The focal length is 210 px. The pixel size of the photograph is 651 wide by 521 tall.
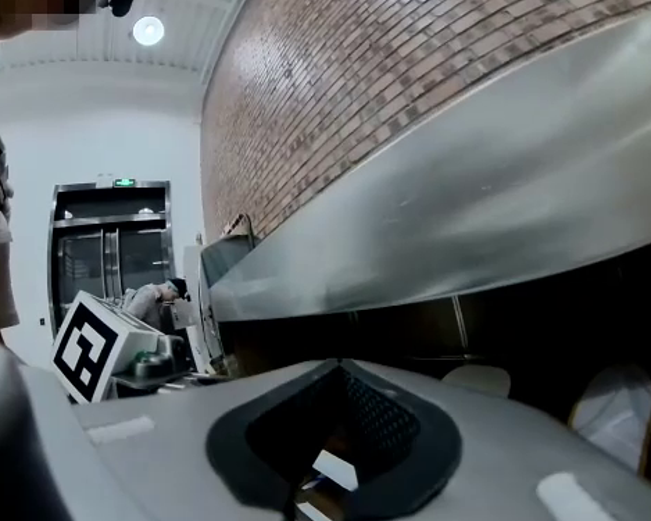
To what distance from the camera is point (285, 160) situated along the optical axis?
113.2cm

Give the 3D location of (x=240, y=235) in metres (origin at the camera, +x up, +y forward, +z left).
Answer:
(0.132, 1.085, 0.451)

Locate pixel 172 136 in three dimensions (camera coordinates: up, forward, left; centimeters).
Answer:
(225.8, 313.5, 286.6)

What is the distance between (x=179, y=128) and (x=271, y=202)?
379.7 centimetres

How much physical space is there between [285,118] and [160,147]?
3.48m

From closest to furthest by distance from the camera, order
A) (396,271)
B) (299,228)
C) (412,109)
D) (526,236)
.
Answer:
(526,236)
(396,271)
(299,228)
(412,109)

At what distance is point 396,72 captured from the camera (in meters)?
0.56

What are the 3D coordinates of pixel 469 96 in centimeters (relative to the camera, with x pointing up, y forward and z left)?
(6.6, 5.9, -5.6)

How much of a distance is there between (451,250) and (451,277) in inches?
0.44

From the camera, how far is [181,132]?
10.661 feet

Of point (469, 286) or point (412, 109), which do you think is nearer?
point (469, 286)

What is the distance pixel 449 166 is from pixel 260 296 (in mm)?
216

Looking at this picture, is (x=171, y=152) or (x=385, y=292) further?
(x=171, y=152)

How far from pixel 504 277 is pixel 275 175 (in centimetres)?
133.5

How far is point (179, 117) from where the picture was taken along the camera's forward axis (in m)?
3.25

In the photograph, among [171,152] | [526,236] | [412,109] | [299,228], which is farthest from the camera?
[171,152]

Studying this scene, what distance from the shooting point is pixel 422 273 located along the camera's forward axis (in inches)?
3.45

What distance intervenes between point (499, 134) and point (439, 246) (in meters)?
0.05

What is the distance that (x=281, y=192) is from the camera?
119.7 centimetres

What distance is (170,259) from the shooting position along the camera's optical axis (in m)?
2.86

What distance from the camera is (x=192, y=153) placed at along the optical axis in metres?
3.35

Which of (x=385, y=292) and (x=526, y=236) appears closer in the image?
(x=526, y=236)

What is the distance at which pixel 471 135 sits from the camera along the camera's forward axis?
0.06m
